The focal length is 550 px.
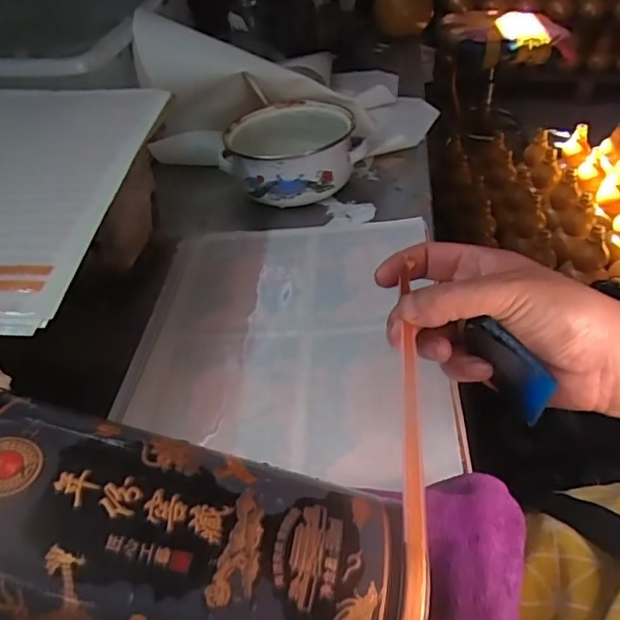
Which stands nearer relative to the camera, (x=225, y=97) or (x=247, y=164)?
(x=247, y=164)

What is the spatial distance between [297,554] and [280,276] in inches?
12.42

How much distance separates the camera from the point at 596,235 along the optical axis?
3.479ft

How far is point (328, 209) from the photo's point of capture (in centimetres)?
56.0

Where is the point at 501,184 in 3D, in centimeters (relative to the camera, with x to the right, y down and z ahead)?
(47.5, -31.1, 134.7)

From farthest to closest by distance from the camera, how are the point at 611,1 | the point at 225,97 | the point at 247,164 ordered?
the point at 611,1 > the point at 225,97 > the point at 247,164

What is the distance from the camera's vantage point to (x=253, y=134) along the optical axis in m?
0.60

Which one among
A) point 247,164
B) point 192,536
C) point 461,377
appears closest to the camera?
point 192,536

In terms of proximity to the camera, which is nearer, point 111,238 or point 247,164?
point 111,238

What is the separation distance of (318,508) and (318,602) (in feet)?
0.10

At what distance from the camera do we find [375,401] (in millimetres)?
362

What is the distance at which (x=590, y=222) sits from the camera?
1.15m

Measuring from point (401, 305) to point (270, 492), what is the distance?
0.438 feet

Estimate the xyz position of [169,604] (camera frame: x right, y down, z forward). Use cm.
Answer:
(-4.1, 8.5, 16.1)

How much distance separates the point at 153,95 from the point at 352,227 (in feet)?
0.69

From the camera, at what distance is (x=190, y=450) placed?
19.8 centimetres

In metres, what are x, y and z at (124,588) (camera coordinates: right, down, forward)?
(-0.053, 0.080, 0.160)

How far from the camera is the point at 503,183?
1.35 metres

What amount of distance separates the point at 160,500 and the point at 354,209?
1.384 feet

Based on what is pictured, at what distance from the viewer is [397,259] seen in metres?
0.31

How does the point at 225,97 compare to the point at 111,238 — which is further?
the point at 225,97

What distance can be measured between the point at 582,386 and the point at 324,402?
16.1cm

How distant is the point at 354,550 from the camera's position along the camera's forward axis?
7.07 inches
